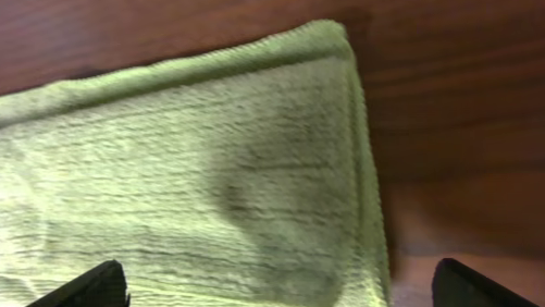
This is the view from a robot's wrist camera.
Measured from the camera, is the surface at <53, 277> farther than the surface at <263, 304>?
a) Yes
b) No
a
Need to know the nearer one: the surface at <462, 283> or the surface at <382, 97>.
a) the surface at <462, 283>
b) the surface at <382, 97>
a
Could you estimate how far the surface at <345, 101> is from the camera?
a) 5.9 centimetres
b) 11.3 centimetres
b
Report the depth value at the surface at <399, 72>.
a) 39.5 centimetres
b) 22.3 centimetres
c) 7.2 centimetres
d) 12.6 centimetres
d
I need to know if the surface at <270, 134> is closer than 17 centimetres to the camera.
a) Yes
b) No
a
